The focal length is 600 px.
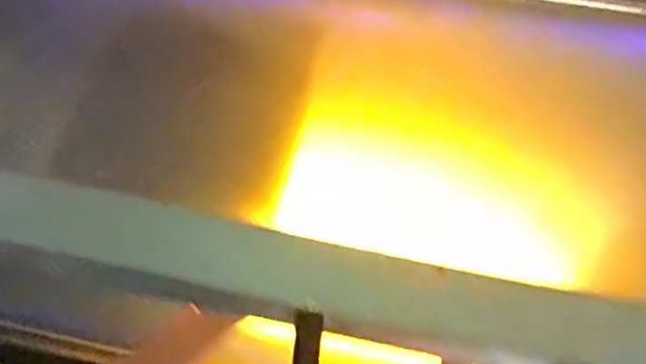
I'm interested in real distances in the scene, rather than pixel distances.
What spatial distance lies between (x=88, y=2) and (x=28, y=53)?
14.0cm

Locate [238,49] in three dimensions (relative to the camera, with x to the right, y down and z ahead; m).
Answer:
(-0.163, -0.260, 1.144)

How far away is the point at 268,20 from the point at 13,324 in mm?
706

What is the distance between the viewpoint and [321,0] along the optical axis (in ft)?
3.712

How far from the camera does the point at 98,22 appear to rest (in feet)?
3.346

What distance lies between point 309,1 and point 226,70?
20.8 centimetres

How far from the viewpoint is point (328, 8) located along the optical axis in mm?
1136

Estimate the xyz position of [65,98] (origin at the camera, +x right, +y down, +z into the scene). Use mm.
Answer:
(-475, -153, 1049)

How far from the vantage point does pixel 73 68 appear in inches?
40.91

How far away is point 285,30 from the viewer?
1.147m

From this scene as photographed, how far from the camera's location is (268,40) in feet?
3.756

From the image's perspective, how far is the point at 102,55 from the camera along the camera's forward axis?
105.4 cm

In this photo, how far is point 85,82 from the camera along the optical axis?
105.9cm

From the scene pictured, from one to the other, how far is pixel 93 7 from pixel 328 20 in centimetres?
44.2

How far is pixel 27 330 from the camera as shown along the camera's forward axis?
0.675m

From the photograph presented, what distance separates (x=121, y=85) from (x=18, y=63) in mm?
192

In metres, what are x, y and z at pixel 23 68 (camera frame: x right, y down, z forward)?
(-0.527, -0.200, 0.986)

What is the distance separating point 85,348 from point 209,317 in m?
0.203
